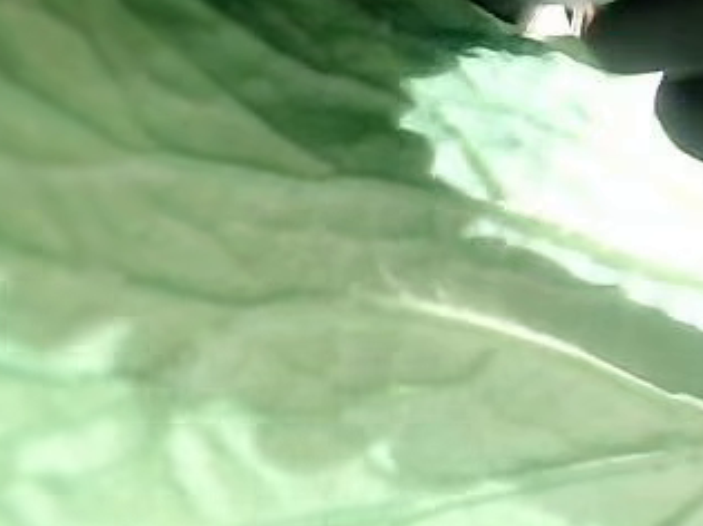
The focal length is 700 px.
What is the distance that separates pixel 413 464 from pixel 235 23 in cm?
5.9

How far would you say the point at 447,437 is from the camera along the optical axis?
83mm

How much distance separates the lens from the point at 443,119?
10.0 centimetres

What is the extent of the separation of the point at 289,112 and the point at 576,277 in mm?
44

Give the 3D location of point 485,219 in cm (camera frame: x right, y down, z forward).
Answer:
(1.8, -0.6, 9.5)

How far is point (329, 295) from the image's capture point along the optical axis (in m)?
0.08

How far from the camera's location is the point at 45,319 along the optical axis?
0.08 meters

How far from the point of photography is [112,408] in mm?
76

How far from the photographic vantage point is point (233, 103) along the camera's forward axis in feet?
0.29

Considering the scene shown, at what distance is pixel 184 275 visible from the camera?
81mm

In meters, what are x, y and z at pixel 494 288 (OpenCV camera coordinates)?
(0.019, 0.003, 0.090)

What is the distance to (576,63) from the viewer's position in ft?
0.37

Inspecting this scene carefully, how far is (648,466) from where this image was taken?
8.7 centimetres

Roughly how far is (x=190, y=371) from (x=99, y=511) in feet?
0.06

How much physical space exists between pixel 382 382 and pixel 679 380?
0.141 feet

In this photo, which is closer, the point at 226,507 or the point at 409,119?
the point at 226,507

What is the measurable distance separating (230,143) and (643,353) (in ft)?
0.20

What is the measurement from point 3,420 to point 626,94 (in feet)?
0.33

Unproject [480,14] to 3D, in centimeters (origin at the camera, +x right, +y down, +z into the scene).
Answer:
(1.9, -3.5, 10.3)

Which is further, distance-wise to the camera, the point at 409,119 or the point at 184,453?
the point at 409,119
